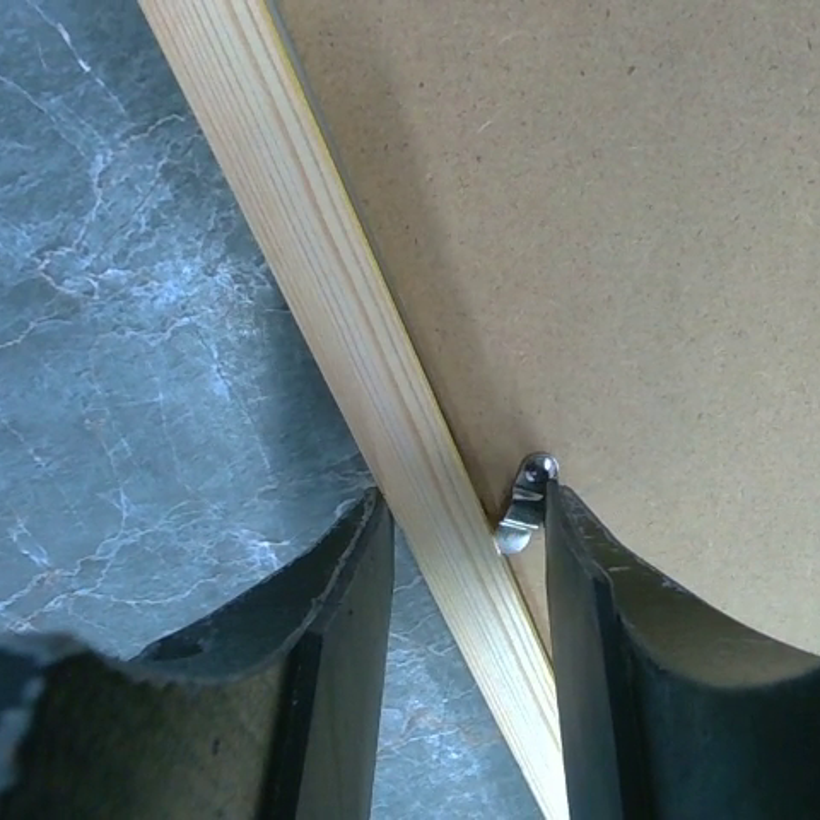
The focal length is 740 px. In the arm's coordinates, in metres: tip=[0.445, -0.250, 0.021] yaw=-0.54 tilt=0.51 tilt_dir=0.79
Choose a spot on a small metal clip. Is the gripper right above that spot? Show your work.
Small metal clip: at (525, 513)
Spot straight below the gripper: (470, 504)
Offset right in the picture ≈ 0.011 m
Offset up in the picture ≈ -0.004 m
Picture right, in the arm's axes = (cos(yaw), sin(yaw)) = (cos(-0.54), sin(-0.54)) = (0.858, -0.514)
Picture up, in the arm's axes = (-sin(yaw), cos(yaw)) = (0.514, 0.858)
Move = offset right × picture right + offset up × picture up = 0.011 × (0.858, -0.514) + (-0.004) × (0.514, 0.858) = (0.007, -0.009) m
Goal = tip + move = (0.445, -0.250) + (0.007, -0.009) = (0.452, -0.259) m
Distance to move = √(0.007² + (-0.009)²) = 0.011 m
Lined up (within 0.02 m)? 0.011 < 0.02, so yes
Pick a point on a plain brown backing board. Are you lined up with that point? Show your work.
Plain brown backing board: at (783, 234)
Spot straight below the gripper: (470, 504)
Offset right in the picture ≈ 0.059 m
Offset up in the picture ≈ 0.052 m
Picture right, in the arm's axes = (cos(yaw), sin(yaw)) = (cos(-0.54), sin(-0.54)) = (0.858, -0.514)
Picture up, in the arm's axes = (-sin(yaw), cos(yaw)) = (0.514, 0.858)
Move = offset right × picture right + offset up × picture up = 0.059 × (0.858, -0.514) + 0.052 × (0.514, 0.858) = (0.077, 0.014) m
Goal = tip + move = (0.445, -0.250) + (0.077, 0.014) = (0.522, -0.236) m
Distance to move = √(0.077² + 0.014²) = 0.078 m
Lined up (within 0.02 m)? 0.078 ≥ 0.02, so no
